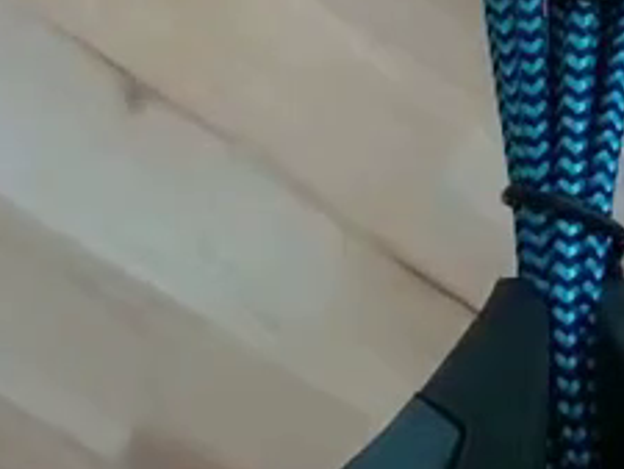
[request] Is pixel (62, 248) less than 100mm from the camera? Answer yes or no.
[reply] no
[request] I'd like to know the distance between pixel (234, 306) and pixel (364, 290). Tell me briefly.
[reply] roughly 35mm
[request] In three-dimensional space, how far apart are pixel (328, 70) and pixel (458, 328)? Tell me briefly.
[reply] About 80mm apart.
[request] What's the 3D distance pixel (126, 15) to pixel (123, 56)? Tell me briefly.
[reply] Just about 12mm.
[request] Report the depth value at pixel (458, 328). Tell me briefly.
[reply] Maybe 250mm.
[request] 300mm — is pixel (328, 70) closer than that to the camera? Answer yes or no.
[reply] yes
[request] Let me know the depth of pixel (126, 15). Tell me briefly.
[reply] 259mm, roughly.
